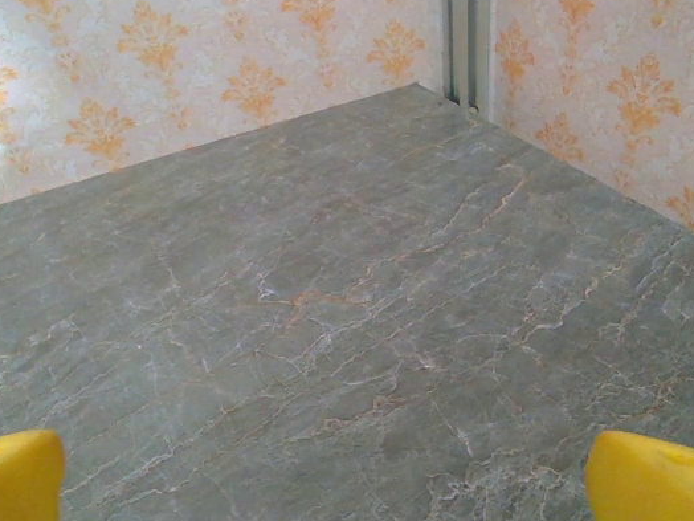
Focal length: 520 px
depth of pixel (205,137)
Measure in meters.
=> 0.482
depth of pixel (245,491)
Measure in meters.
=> 0.196
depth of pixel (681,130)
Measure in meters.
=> 0.333
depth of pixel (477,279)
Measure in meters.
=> 0.276
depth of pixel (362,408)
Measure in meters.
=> 0.220
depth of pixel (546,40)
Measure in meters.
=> 0.422
